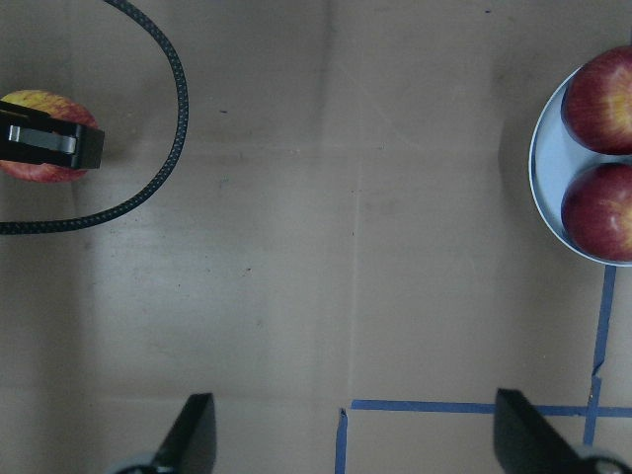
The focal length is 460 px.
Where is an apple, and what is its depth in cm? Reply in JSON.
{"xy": [597, 96], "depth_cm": 32.6}
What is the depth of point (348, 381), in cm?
42.9
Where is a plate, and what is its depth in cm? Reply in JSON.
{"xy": [558, 158], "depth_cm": 38.9}
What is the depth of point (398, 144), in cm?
39.7
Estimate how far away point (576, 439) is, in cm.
43.3
